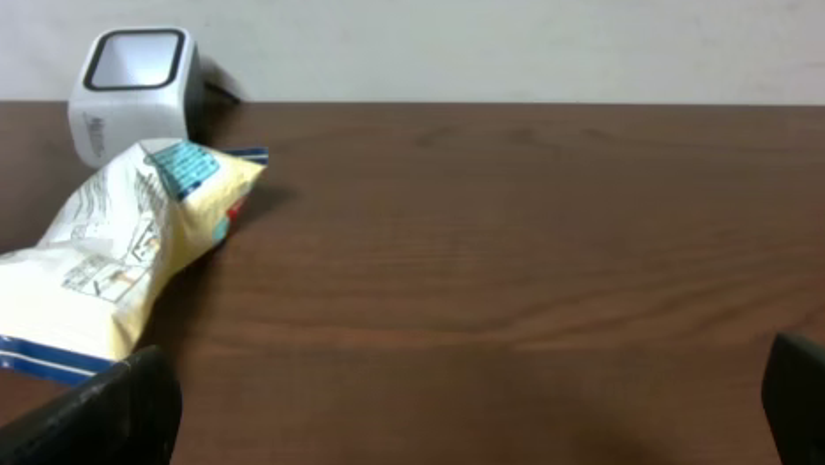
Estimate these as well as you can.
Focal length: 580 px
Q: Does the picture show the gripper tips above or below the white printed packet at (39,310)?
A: below
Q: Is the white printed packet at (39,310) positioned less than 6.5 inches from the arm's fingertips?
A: no
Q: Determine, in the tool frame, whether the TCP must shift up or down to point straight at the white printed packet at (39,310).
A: down
